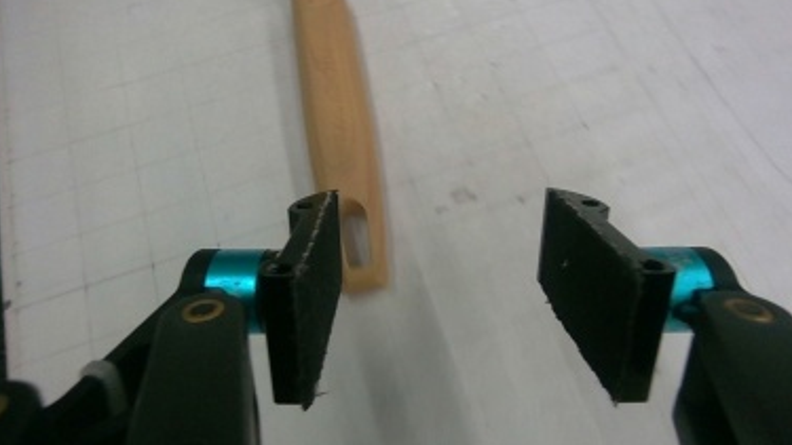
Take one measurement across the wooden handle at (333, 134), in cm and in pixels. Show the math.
Physical span: about 2.4 cm
Endpoints: (306, 138), (375, 128)
Span in the image = sqrt((375 - 306)^2 + (138 - 128)^2) = 70 px
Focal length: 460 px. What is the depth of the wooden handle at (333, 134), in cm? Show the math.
Depth = focal length * physical span / span in the image = 460 * 2.4 / 70 = 15.8 cm
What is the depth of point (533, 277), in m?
0.15
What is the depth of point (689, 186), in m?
0.17
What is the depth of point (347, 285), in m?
0.15
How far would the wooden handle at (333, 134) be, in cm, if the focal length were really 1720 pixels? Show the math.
Depth = focal length * physical span / span in the image = 1720 * 2.4 / 70 = 59.0 cm
